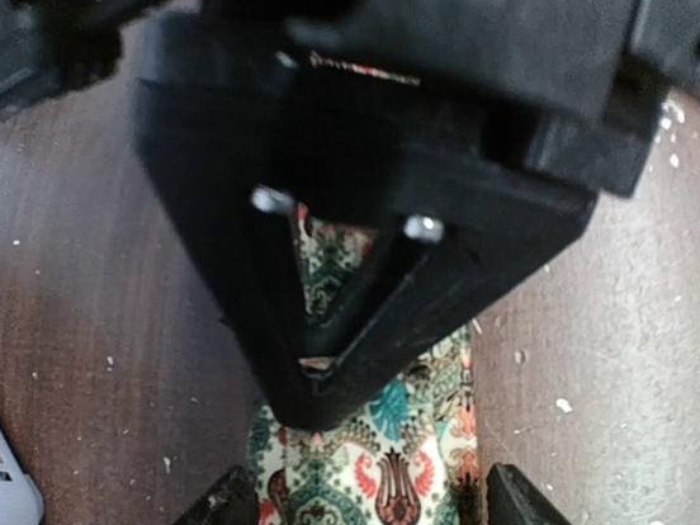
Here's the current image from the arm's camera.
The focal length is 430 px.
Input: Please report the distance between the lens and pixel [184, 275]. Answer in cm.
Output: 14.9
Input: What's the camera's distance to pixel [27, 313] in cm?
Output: 17.3
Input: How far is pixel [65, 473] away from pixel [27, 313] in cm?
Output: 8.2
